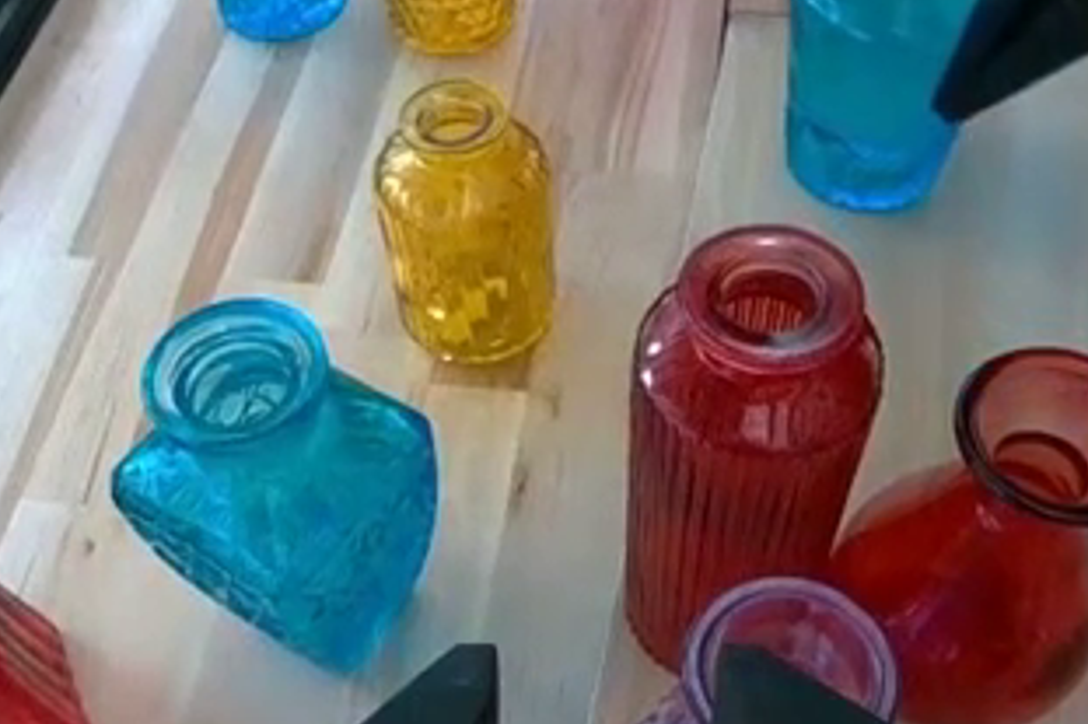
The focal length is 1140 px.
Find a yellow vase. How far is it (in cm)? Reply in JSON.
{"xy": [460, 176], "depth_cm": 36.5}
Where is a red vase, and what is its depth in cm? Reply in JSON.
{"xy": [967, 561], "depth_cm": 25.5}
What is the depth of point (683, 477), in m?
0.237
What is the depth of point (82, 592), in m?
0.392
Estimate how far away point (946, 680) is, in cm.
27.4
